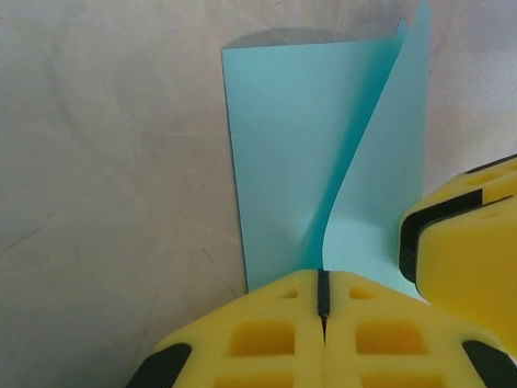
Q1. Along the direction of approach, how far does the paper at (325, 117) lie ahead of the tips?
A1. 2.6 cm

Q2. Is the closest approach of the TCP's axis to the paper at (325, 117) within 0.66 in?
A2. No

